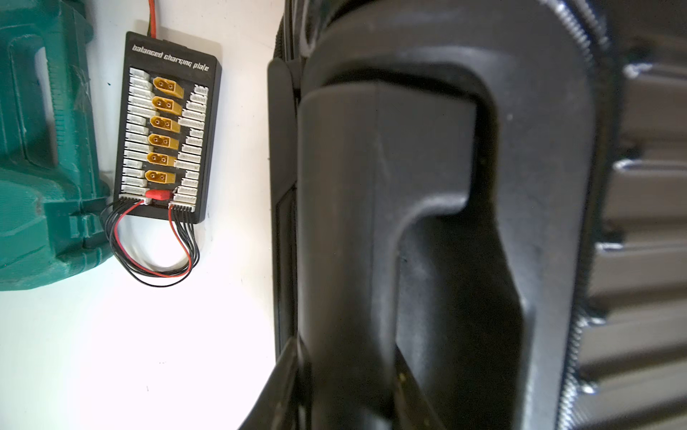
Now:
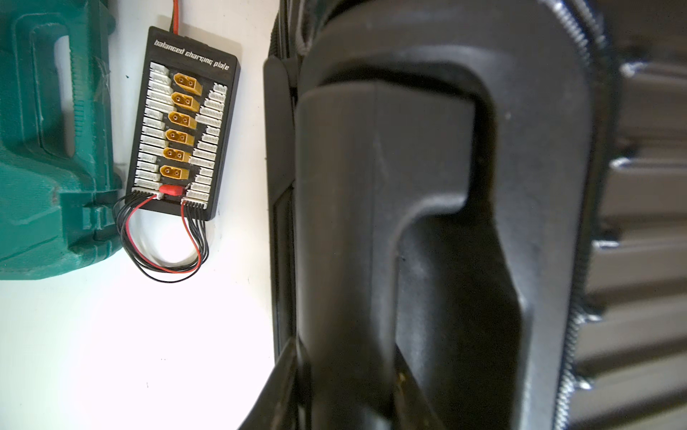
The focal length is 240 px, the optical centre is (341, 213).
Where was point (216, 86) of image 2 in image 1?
[197, 88]
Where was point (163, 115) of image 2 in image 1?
[146, 120]
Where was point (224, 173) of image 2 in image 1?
[211, 175]
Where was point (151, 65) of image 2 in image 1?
[131, 70]
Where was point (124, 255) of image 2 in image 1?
[115, 261]
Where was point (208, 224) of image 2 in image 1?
[197, 227]
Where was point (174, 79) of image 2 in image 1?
[154, 83]
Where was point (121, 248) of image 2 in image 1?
[112, 255]
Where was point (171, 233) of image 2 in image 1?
[161, 238]
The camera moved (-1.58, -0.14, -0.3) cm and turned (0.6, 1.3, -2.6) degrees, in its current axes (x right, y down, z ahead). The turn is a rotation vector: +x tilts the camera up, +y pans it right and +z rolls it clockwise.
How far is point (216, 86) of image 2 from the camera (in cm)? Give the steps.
Match in image 1: (197, 88)
Lens distortion: small, but non-square pixels can throw off triangulation
Depth by eye ≈ 20.8 cm
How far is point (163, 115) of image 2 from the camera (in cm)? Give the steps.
Match in image 1: (146, 120)
Lens distortion: small
With the camera's turn undone = (146, 120) rotated by (-0.6, -1.3, 2.6) degrees = (142, 112)
Shift in x = 142 − 163 = -21 px
Pixels from centre = 142 − 341 = -199 px
Depth = (focal length × move right − pixels from centre × move ahead) ÷ shift = (240 × (-1.58) − (-199) × (-0.3)) ÷ (-21) = (-379.2 − 59.7) ÷ (-21) = -438.9 ÷ (-21) = 20.9 cm
